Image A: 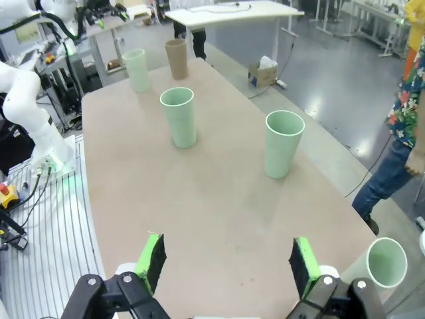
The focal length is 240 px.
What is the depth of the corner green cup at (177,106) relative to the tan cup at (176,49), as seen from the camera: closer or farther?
closer
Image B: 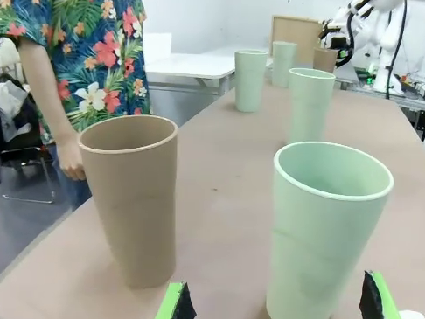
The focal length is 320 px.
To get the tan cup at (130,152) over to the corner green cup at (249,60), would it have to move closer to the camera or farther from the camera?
farther
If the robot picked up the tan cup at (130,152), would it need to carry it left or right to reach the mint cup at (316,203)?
right
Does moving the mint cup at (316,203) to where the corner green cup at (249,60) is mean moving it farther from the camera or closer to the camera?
farther
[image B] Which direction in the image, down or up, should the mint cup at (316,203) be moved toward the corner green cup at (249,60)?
up
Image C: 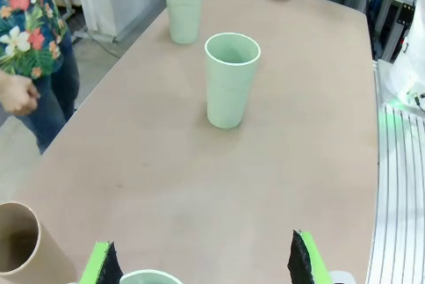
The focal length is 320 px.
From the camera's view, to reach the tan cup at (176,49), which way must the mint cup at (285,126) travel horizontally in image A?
left
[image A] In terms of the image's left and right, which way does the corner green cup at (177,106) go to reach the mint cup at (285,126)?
right
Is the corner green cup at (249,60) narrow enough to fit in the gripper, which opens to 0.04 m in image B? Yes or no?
No
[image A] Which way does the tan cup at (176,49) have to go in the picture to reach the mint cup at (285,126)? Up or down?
down
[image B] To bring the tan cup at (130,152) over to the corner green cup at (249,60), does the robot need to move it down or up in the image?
up
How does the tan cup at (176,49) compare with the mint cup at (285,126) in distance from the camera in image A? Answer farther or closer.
farther
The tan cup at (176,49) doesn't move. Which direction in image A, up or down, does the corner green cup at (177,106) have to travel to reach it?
up
